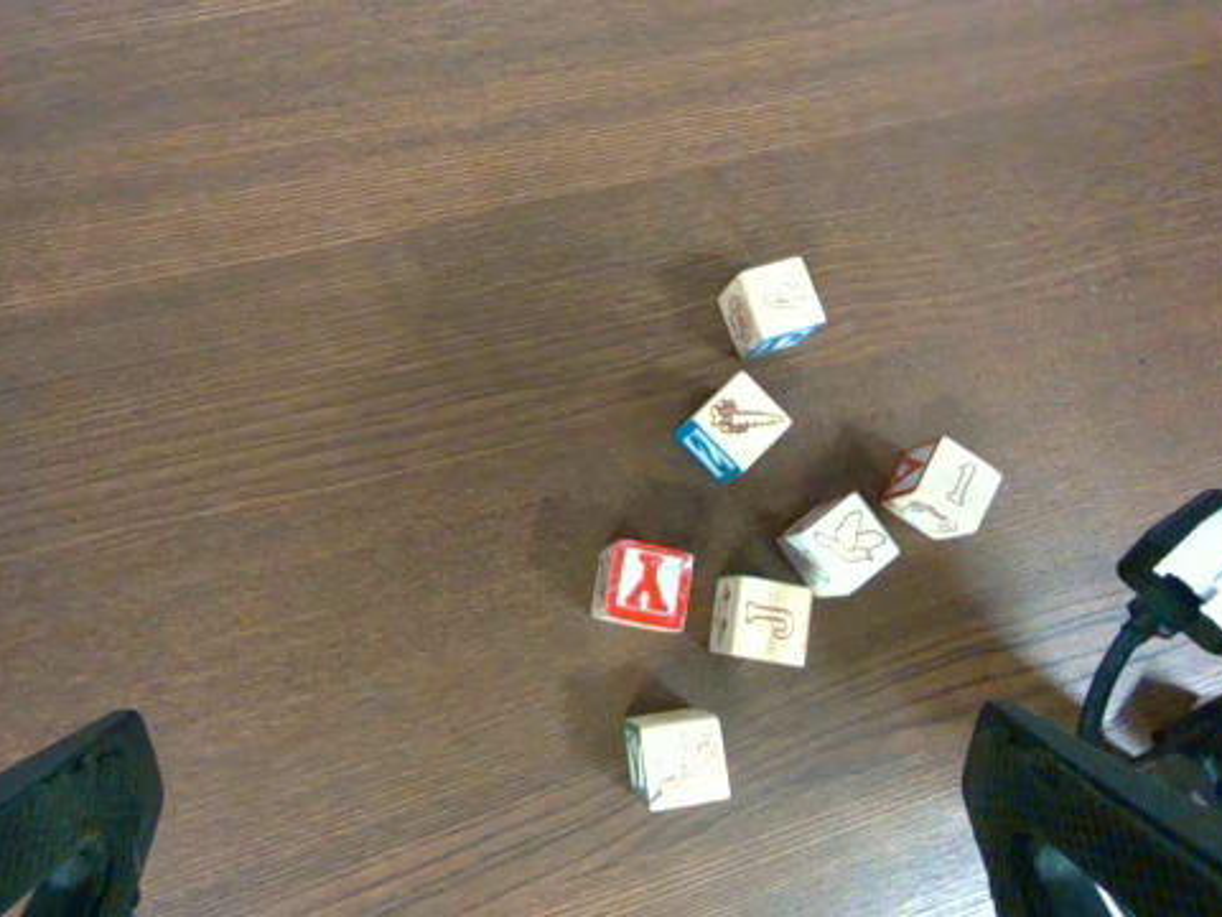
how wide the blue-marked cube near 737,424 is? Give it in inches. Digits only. 1.5
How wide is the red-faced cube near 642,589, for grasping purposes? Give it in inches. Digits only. 1.4
